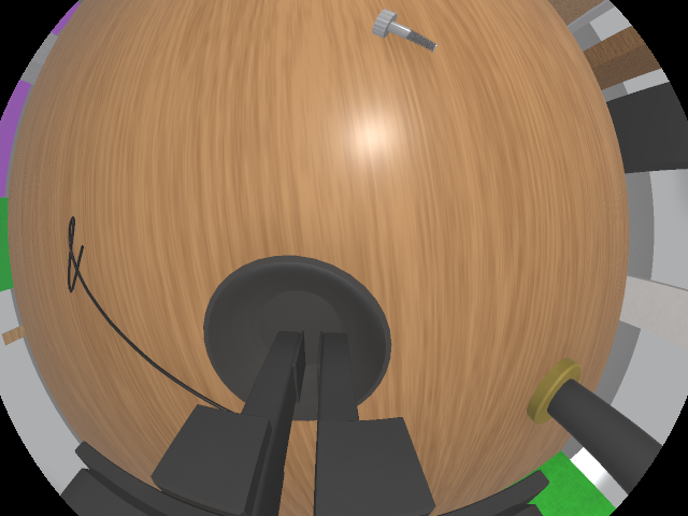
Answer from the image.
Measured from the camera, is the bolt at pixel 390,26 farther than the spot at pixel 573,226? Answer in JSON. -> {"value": false}
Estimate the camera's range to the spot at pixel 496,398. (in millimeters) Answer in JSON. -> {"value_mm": 161}
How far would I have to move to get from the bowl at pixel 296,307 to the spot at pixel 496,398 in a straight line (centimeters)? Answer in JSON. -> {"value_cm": 20.9}
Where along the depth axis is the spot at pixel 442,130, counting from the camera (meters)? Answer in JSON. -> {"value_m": 0.128}
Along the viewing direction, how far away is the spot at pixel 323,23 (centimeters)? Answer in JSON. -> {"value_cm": 11.1}
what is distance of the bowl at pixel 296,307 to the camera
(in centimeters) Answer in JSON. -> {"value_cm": 13.3}
